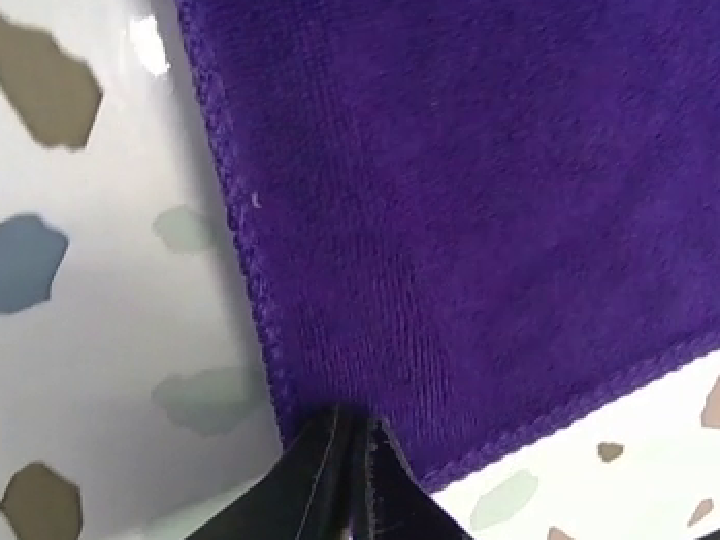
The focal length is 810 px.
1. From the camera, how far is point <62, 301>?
119 mm
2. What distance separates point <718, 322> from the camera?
180 mm
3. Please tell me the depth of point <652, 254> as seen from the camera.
162 mm
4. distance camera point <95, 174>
112 mm
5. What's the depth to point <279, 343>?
134 mm
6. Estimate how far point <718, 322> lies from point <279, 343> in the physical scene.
106 mm
